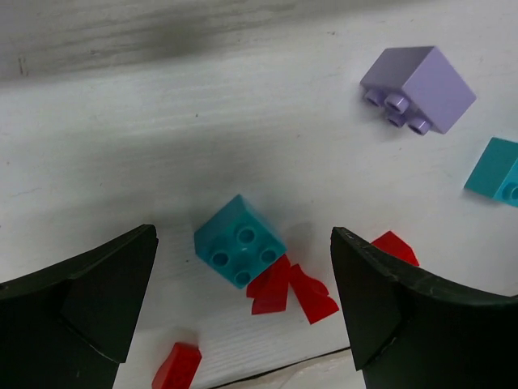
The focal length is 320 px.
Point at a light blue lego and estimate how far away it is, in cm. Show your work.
Location: (238, 243)
Edges: (212, 216), (261, 271)
Size in the image = √((261 − 212)² + (271 − 216)²) = 74 px
Physical size ≈ 3.6 cm
Distance = focal length × physical size ÷ size in the image = 320 × 3.6 ÷ 74 = 15.6 cm
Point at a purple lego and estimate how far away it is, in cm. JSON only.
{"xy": [413, 81], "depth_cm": 12.1}
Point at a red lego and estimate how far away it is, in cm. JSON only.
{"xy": [389, 242], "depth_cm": 18.2}
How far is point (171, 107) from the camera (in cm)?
13.5
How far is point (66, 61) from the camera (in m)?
0.121
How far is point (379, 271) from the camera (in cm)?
9.1
